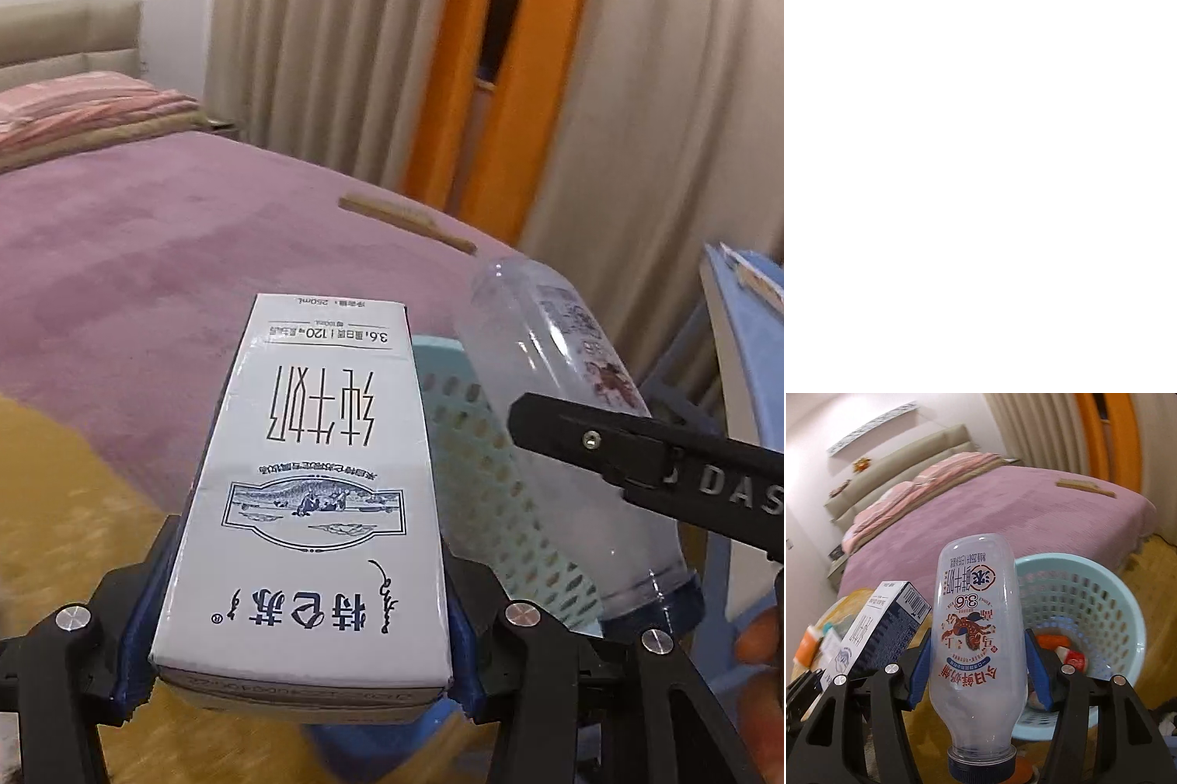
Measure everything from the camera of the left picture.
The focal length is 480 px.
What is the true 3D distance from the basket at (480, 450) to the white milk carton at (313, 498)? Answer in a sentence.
That's roughly 341 mm.
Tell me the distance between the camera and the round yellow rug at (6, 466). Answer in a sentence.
That's 167 mm.
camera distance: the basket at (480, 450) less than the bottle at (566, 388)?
No.
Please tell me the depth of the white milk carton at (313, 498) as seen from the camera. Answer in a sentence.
The white milk carton at (313, 498) sits about 97 mm away.
